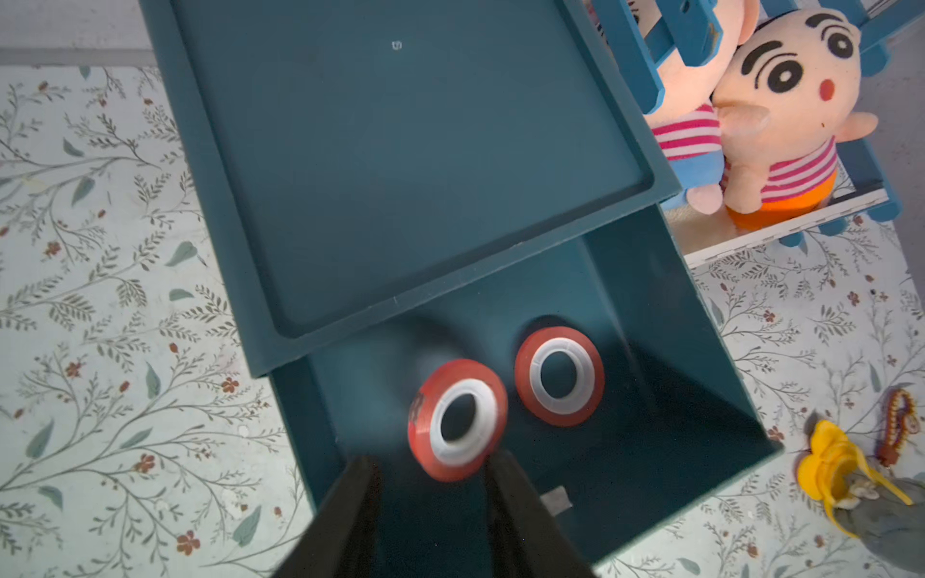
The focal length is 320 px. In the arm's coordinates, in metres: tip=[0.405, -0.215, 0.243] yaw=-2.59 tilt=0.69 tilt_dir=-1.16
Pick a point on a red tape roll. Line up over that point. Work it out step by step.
Red tape roll: at (451, 460)
Where the gripper would land: (426, 429)
Gap right in the picture ≈ 0.012 m
Gap up in the picture ≈ -0.015 m
Picture right, in the arm's axes = (cos(yaw), sin(yaw)) = (cos(-2.59), sin(-2.59)) = (-0.852, -0.524)
Picture up, in the arm's axes = (-sin(yaw), cos(yaw)) = (0.524, -0.852)
Move = gap right · picture right + gap up · picture up = 0.012 · (-0.852, -0.524) + (-0.015) · (0.524, -0.852) = (-0.018, 0.006) m
Target = tip + move = (0.405, -0.215) + (-0.018, 0.006) = (0.387, -0.209) m
Distance to move = √((-0.018)² + 0.006²) = 0.019 m
Lined up before moving (within 0.02 m)? 0.019 < 0.02, so yes
